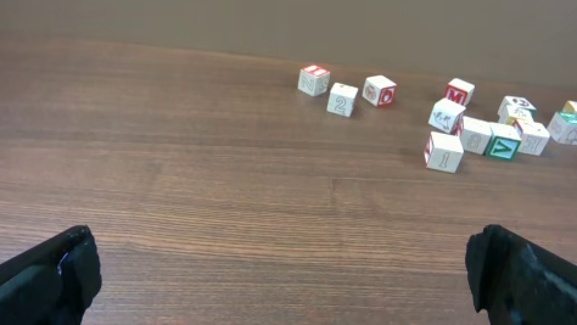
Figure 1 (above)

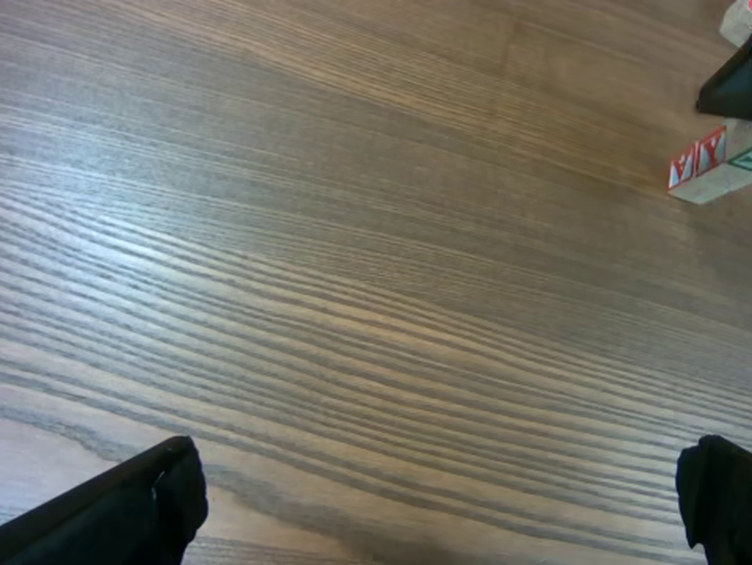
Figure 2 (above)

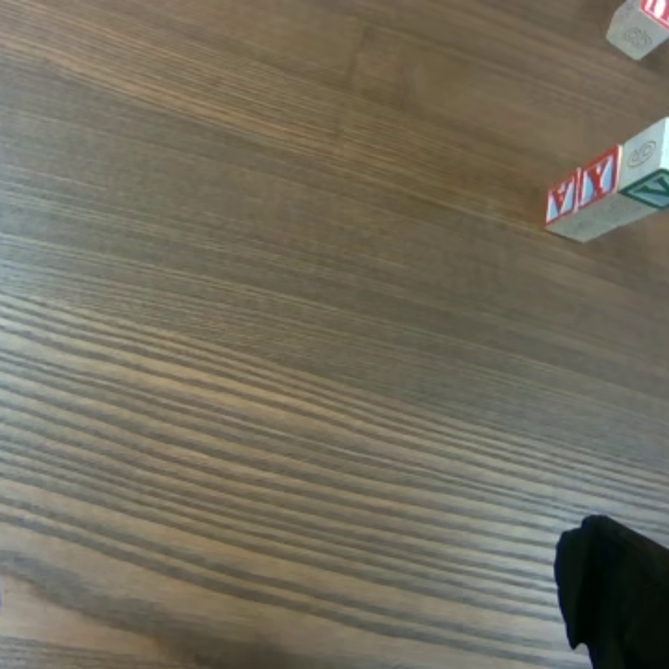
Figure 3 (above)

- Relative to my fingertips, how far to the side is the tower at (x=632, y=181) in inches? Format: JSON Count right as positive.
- {"right_in": 7.0}
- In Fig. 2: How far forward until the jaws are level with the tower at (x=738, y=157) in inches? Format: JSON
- {"value_in": 9.6}
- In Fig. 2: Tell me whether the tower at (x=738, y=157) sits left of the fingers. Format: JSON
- {"value": false}
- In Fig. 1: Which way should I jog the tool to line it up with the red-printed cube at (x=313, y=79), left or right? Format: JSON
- {"value": "right"}
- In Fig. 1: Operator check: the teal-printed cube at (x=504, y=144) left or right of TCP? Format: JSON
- {"value": "right"}
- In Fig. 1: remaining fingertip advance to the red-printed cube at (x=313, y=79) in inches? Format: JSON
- {"value_in": 16.3}
